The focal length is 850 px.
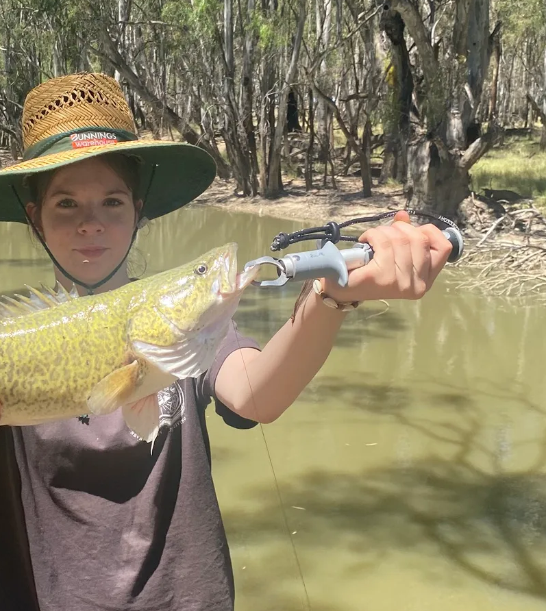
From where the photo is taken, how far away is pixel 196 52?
996 inches

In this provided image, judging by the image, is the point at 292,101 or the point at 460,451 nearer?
the point at 460,451

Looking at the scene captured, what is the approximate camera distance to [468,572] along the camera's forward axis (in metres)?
5.82

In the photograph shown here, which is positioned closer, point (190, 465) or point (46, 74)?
point (190, 465)

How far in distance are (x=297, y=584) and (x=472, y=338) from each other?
637 centimetres

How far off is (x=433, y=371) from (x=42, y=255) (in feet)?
33.4

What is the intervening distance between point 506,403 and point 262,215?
13.7 m

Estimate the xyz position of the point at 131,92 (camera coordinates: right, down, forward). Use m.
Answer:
(-4.67, -7.00, 28.05)

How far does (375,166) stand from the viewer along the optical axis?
96.7 ft

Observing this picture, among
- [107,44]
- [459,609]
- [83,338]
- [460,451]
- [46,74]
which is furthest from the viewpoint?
[46,74]

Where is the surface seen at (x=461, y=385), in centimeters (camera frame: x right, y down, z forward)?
(204, 89, 951)

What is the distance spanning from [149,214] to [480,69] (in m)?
17.2

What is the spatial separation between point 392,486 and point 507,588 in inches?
65.0

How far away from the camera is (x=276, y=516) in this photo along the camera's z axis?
6.51 m

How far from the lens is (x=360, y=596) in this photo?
5503mm

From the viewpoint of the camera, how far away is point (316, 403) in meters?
8.94

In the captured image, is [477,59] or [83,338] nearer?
[83,338]

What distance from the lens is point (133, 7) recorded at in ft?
93.5

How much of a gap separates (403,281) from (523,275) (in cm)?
1214

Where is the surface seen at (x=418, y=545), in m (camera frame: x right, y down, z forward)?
(1.04, 1.74, 6.18)

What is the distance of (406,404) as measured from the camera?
29.5ft

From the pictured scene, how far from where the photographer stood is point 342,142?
37222mm

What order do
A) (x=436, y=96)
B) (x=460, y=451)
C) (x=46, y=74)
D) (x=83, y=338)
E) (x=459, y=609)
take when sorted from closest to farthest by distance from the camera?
(x=83, y=338) → (x=459, y=609) → (x=460, y=451) → (x=436, y=96) → (x=46, y=74)
